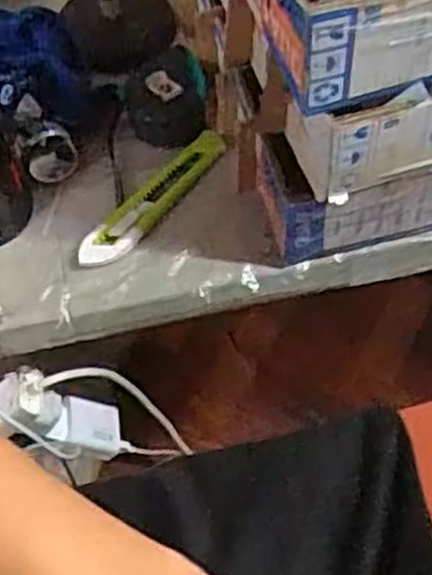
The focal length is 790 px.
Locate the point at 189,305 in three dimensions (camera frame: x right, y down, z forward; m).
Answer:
(-0.020, 0.014, 0.603)

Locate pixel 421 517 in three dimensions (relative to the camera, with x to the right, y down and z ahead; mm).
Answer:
(89, 101, 345)

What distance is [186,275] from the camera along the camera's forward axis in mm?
594

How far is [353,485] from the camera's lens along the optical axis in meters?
0.359

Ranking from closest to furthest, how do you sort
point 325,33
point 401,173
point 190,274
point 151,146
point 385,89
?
point 325,33, point 385,89, point 401,173, point 190,274, point 151,146

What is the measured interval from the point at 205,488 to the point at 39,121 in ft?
1.218

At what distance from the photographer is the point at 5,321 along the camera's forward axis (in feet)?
1.922

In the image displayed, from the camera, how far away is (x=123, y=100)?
0.651 meters

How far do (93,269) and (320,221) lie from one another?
0.177 metres

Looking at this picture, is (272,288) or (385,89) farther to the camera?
(272,288)

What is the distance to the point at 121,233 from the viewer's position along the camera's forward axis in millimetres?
606

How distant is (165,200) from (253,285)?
99mm

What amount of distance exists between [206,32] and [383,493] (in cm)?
44.7

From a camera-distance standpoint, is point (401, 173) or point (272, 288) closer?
point (401, 173)

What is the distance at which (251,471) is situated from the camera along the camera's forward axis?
369mm

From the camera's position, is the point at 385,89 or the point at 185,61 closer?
the point at 385,89

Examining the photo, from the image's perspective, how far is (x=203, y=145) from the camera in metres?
0.658

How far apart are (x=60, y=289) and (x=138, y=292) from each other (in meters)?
0.058

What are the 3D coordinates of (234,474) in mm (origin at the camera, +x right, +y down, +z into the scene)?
(8, 87, 369)

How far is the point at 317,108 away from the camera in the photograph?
45.1 cm

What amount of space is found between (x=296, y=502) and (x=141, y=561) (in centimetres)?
10.2

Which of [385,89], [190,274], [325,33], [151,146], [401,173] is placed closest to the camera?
[325,33]

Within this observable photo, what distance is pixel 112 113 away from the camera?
65.3 centimetres
